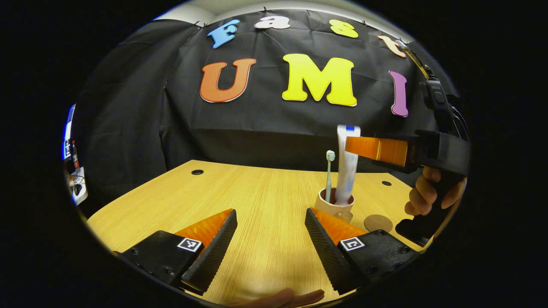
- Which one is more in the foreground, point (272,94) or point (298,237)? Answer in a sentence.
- Point (298,237) is closer.
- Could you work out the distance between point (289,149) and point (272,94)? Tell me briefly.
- roughly 11.1 inches
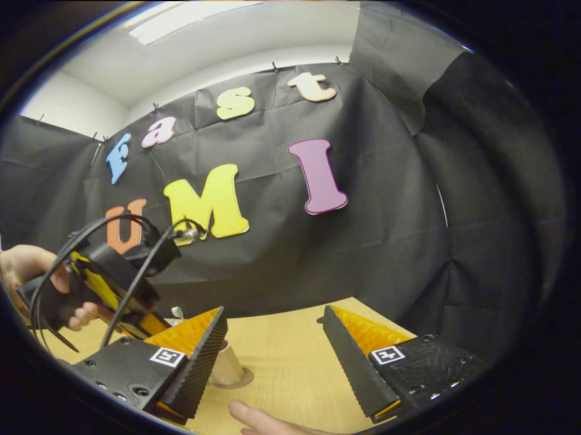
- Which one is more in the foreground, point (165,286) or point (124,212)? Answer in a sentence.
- Point (165,286) is closer.
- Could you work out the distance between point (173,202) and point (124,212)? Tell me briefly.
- roughly 14.5 inches
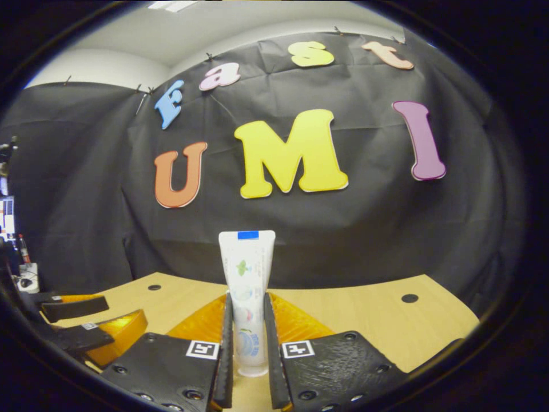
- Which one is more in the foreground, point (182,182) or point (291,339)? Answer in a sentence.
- Point (291,339) is closer.
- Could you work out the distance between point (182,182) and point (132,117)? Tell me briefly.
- roughly 38.1 inches
